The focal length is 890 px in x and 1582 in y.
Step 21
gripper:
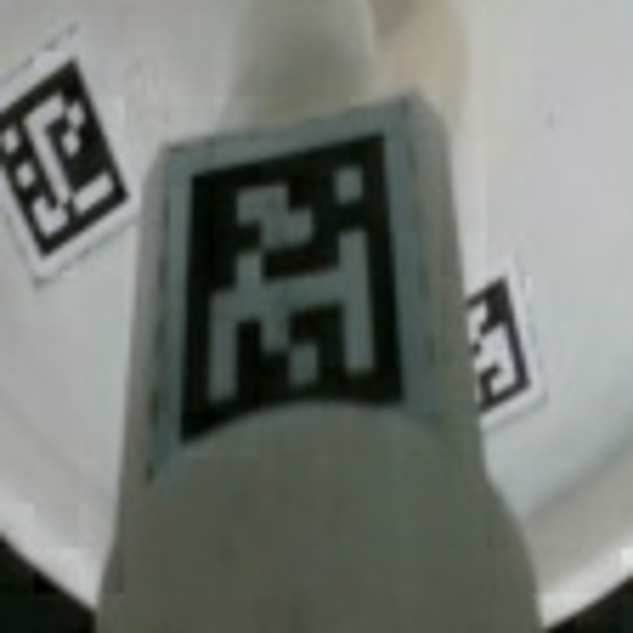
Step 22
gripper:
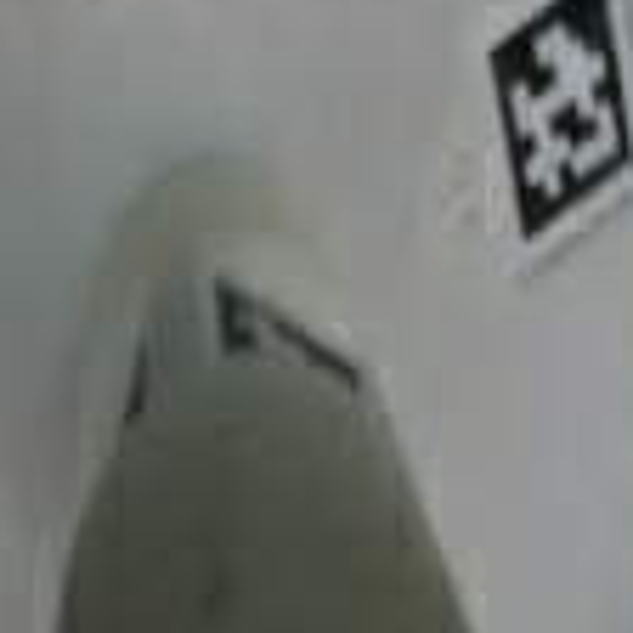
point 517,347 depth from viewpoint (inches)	6.2
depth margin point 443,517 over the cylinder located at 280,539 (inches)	3.4
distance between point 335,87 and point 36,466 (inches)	2.4
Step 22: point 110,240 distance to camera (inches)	5.6
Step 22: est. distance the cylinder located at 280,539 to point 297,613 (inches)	0.3
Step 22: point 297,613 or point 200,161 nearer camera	point 297,613
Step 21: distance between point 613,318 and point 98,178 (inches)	4.4
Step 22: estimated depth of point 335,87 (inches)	5.7
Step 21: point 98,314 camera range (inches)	7.5
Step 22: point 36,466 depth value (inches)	5.8
